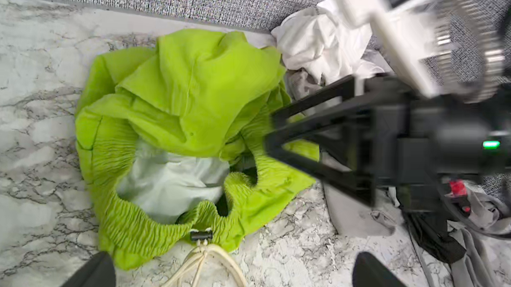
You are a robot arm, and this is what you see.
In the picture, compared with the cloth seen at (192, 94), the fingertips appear lower.
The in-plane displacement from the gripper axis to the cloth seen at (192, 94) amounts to 3.3 cm left and 2.3 cm down.
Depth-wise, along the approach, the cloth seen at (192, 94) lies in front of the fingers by 17.8 cm.
